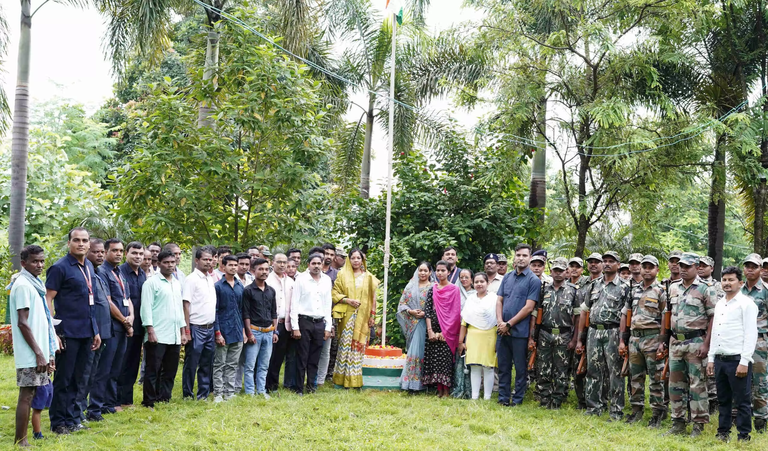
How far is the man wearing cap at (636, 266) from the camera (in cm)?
779.3
